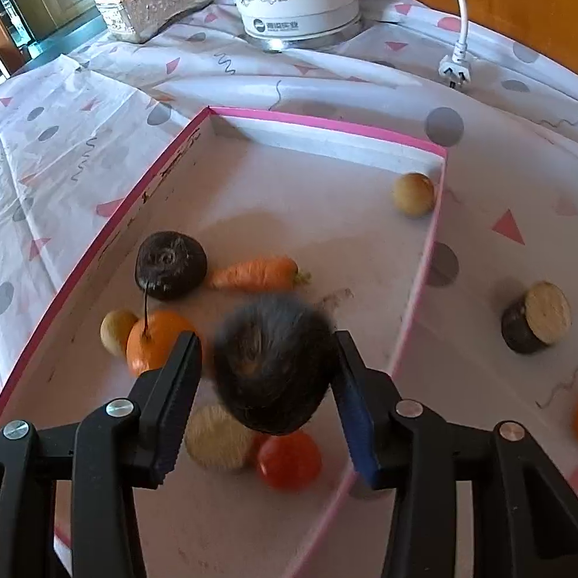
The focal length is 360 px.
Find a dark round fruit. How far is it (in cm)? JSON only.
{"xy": [274, 362], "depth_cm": 9.8}
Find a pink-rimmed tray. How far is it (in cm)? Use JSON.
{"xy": [318, 123], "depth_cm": 23.9}
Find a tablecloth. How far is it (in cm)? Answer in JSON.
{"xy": [533, 186], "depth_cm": 20.9}
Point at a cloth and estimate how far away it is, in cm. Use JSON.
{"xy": [536, 445], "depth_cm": 5.5}
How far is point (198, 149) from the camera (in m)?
0.278
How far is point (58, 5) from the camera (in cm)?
294.2
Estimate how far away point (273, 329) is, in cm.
10.4
